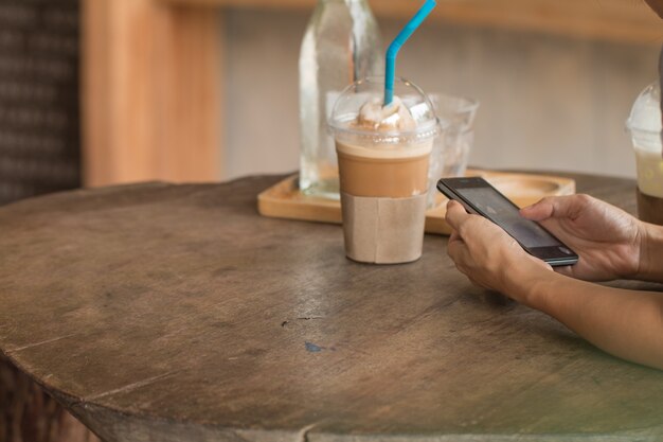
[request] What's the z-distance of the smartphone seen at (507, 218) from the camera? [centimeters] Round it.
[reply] 149 centimeters.
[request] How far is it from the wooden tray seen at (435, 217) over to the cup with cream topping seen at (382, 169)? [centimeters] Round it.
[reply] 14 centimeters.
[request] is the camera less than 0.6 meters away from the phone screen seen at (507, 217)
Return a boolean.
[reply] False
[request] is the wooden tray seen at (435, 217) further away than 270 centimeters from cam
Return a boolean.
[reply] False
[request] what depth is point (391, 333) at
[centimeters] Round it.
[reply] 136 centimeters.
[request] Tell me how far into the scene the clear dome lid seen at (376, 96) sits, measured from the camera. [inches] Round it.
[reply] 61 inches.
